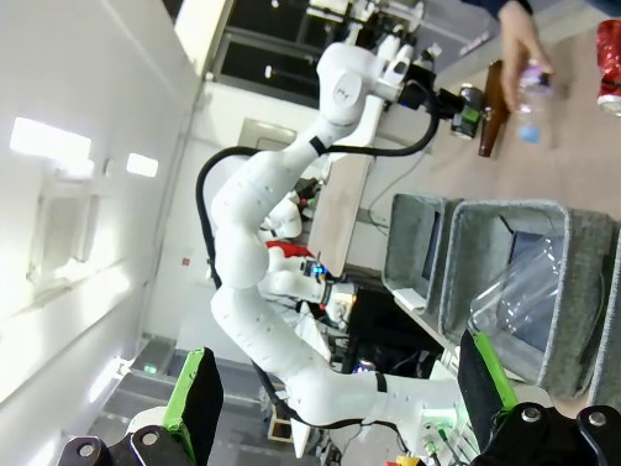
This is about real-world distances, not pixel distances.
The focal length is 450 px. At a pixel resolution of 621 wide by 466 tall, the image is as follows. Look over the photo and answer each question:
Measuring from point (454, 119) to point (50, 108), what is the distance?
7.548 feet

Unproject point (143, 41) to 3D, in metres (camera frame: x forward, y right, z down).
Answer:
(3.316, -1.370, -1.573)

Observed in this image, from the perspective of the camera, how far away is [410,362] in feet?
7.772

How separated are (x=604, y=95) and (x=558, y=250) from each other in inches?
8.72

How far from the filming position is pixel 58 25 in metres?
2.036

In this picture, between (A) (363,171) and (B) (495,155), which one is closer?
(B) (495,155)

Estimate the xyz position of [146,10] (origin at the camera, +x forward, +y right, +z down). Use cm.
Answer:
(315.5, -131.7, -177.9)

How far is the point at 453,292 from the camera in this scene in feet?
2.290

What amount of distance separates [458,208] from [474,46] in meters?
2.675

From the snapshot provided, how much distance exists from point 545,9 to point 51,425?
4.292m

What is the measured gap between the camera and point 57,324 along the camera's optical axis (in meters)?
2.731

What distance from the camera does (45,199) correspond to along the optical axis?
243.1 centimetres

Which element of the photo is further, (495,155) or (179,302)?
(179,302)

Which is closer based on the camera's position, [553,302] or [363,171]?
[553,302]

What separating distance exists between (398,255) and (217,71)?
4.868 meters

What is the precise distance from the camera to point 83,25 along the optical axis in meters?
2.306

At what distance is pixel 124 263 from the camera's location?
4.122m

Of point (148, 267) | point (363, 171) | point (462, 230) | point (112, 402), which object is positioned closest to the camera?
point (462, 230)

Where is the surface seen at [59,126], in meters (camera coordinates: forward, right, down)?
(2.407, -1.522, -0.651)

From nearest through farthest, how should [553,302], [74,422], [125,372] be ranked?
[553,302] → [74,422] → [125,372]

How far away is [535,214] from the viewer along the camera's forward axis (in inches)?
22.22

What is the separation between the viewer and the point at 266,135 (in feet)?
17.640

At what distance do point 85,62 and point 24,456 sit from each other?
104.67 inches
